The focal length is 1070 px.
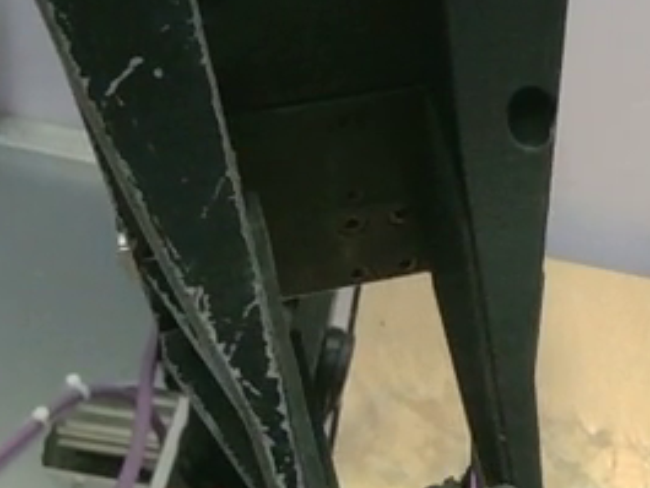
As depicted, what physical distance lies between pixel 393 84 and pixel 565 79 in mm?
597

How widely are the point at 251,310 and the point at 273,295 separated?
1.0cm

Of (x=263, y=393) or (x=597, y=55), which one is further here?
(x=597, y=55)

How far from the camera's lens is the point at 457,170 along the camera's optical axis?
0.543ft

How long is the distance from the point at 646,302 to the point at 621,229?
68 millimetres

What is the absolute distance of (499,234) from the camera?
0.164 meters

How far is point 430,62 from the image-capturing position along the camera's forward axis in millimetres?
176

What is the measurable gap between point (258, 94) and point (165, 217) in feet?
0.114

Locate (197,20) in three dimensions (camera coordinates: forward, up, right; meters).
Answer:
(0.154, 0.031, -0.017)

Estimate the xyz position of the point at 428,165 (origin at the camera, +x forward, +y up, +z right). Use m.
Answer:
(0.197, 0.014, 0.019)

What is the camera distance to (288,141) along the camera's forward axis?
193 mm

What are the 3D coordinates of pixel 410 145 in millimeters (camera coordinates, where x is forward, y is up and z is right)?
(197, 18, 16)

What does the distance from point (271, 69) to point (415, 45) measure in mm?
24

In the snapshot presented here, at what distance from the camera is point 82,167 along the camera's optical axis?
805 mm

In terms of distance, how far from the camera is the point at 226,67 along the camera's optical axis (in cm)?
17.9

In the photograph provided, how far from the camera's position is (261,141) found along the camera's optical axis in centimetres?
19.2

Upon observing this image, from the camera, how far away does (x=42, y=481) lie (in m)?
0.579

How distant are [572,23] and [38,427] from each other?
0.432 meters

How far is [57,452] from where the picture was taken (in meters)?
0.591
